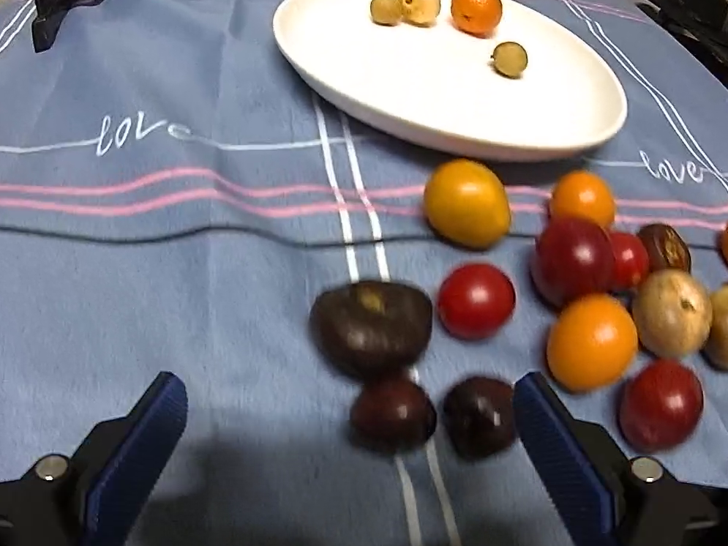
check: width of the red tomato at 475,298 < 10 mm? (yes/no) no
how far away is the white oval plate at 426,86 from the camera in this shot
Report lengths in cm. 28.6 cm
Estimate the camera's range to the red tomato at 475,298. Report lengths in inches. 6.5 in
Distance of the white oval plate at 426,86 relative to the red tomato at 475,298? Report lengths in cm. 17.7 cm
